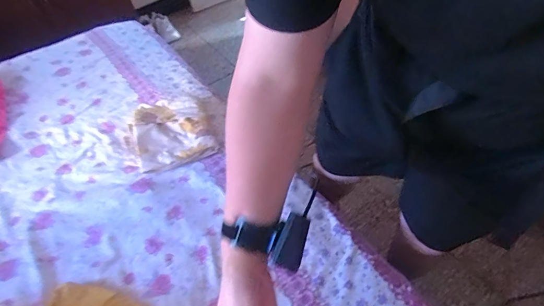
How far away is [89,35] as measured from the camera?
1370 mm

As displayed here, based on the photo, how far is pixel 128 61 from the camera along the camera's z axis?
1.24 metres

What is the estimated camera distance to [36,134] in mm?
1011

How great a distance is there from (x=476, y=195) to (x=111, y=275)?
678 mm

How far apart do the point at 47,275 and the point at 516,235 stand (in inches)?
33.65

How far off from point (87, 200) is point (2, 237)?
0.617ft

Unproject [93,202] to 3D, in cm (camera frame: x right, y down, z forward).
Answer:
(-41.5, 11.5, 82.3)

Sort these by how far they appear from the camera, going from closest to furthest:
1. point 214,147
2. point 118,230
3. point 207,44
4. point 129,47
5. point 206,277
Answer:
point 206,277 < point 118,230 < point 214,147 < point 129,47 < point 207,44

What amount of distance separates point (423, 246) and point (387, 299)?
15.3 centimetres

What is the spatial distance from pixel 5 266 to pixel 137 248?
278mm

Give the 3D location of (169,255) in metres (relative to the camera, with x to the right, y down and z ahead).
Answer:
(-0.210, 0.211, 0.728)

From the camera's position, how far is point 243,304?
0.40 meters

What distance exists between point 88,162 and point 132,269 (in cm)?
36.0

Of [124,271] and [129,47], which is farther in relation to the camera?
[129,47]

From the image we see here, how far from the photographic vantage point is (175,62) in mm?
1240

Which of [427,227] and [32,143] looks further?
[32,143]

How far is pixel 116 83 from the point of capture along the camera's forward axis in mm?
1146

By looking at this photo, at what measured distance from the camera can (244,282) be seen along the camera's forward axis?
40.7cm

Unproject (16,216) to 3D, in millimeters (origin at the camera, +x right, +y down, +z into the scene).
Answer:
(-588, 147, 815)

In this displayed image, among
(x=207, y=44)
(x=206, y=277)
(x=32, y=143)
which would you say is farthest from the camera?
(x=207, y=44)

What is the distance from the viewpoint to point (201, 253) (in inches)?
28.62

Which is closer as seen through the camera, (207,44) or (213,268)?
(213,268)

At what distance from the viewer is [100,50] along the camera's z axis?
51.48 inches
